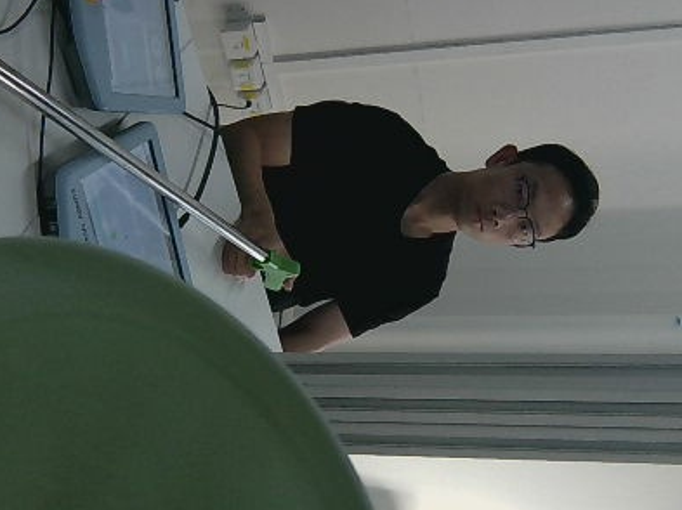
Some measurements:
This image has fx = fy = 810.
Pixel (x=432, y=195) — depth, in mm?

Looks like 1553 mm.

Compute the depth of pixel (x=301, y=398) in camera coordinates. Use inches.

I'd estimate 7.2 in.

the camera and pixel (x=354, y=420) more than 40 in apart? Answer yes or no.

no

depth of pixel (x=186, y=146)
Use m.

I'd say 1.103 m.

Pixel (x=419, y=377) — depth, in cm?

The camera is 45.5 cm from pixel (x=419, y=377).

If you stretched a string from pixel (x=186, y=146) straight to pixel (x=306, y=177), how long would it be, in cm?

44.6 cm

